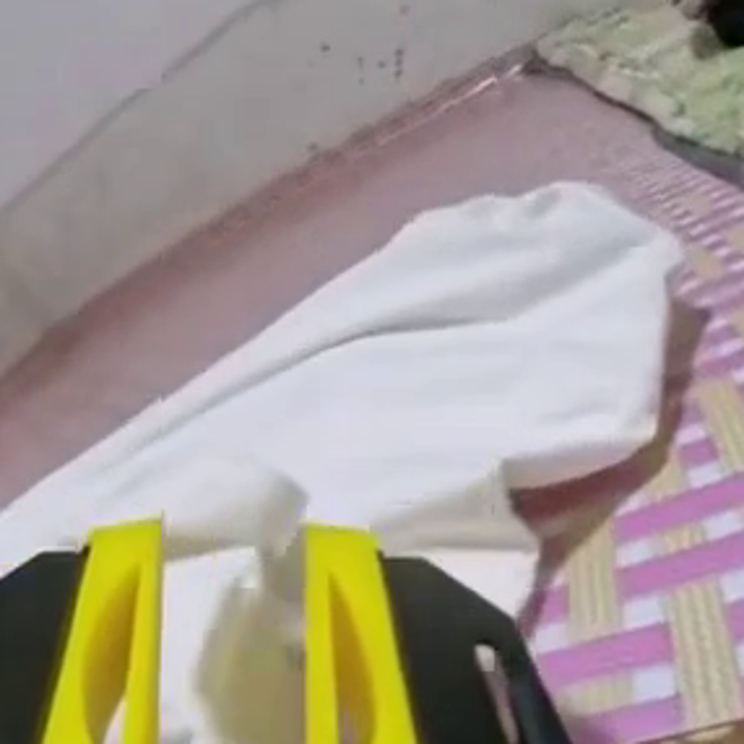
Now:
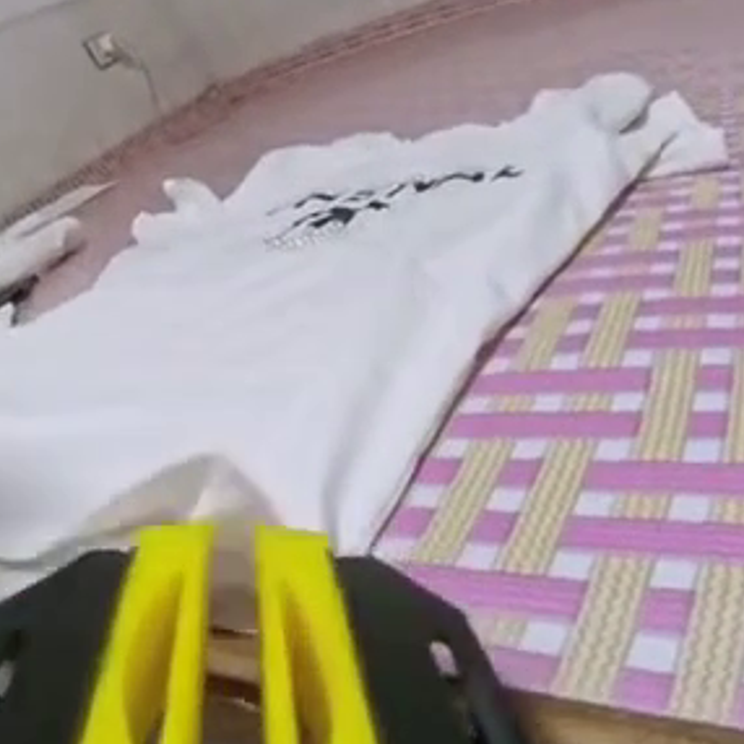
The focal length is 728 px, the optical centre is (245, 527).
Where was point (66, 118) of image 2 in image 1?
out of view
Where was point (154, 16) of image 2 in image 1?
out of view
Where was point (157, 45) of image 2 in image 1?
out of view
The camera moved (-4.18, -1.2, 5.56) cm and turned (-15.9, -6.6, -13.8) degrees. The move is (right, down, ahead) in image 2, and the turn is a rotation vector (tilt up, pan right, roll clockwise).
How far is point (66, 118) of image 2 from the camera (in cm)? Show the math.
Match in image 1: out of view, so can't triangulate
Depth by eye ≈ 168.3 cm
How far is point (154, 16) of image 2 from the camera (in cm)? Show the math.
Match in image 1: out of view, so can't triangulate
Depth by eye ≈ 180.9 cm
